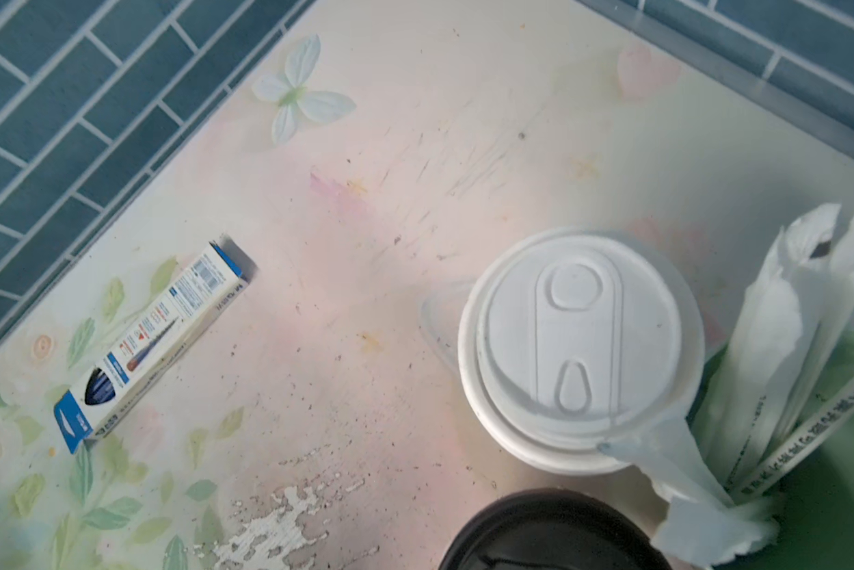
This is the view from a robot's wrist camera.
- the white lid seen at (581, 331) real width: 73 millimeters
